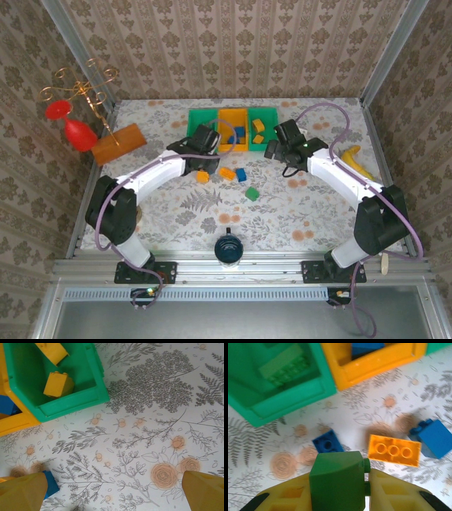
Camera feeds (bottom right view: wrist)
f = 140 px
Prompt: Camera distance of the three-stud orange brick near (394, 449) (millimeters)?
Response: 176 millimeters

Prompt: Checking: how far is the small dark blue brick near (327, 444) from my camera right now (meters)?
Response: 0.182 meters

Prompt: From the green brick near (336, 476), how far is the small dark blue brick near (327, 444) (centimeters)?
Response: 10.9 centimeters

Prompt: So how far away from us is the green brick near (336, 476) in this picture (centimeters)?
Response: 7.5 centimeters

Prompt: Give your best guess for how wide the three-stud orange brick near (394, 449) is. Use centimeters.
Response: 3.2 centimeters

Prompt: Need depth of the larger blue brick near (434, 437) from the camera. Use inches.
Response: 6.4 inches

